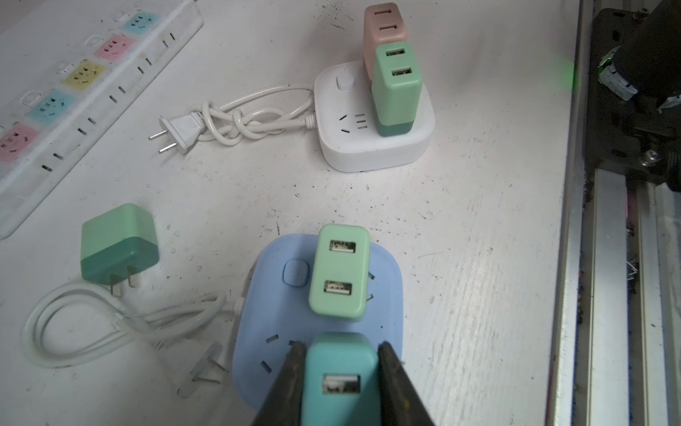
Operator: The spot at column 398, row 354 or the light-green plug located at column 339, row 273: which one is nearer the camera?
Robot: The light-green plug located at column 339, row 273.
Operator: What's the distance between the blue socket block located at column 389, row 301 and the green plug located at column 396, row 86?
Robot: Roughly 0.127 m.
Operator: Which is nearer to the camera, would you say: the teal plug located at column 341, row 382 or the blue socket block located at column 389, row 301?
Robot: The teal plug.
